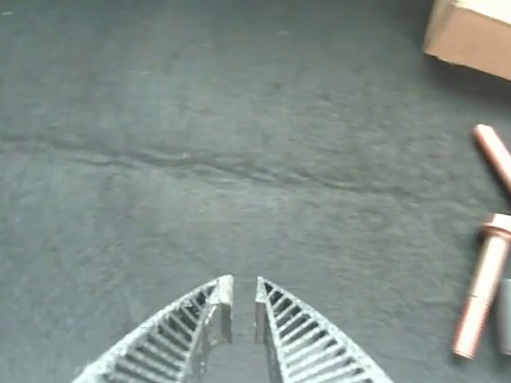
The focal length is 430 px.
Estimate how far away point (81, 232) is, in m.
0.205
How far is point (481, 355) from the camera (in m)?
0.200
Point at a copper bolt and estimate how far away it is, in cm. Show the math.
Location: (502, 229)
Edges: (452, 350), (509, 216)
Size in the image = sqrt((509 - 452)**2 + (350 - 216)**2) = 146 px
Real size ~ 6.9 cm
Depth = focal length * real size / size in the image = 430 * 6.9 / 146 = 20.3 cm
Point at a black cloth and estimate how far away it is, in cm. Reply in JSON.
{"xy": [163, 146], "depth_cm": 21.9}
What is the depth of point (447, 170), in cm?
22.4
